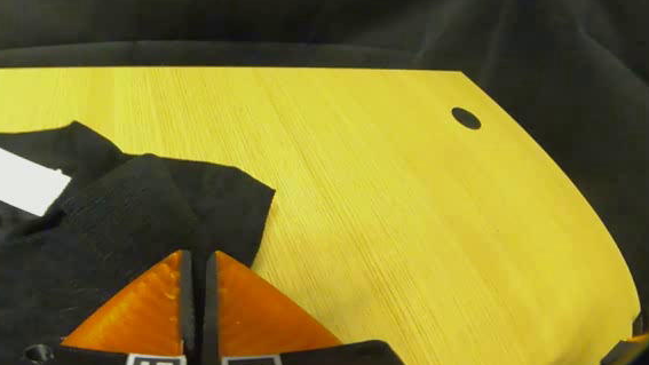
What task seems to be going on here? Handling a piece of dark cloth
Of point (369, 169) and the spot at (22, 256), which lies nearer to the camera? The spot at (22, 256).
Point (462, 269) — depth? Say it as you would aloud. Three hundred seven millimetres.
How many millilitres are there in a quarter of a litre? 250 millilitres
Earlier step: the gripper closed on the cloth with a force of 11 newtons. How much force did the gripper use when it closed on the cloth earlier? It closed on the cloth with a force of 11 newtons.
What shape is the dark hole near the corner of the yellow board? Oval
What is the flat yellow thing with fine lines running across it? A wood-grain board or tabletop
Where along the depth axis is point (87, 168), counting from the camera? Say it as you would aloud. Two hundred forty-one millimetres.
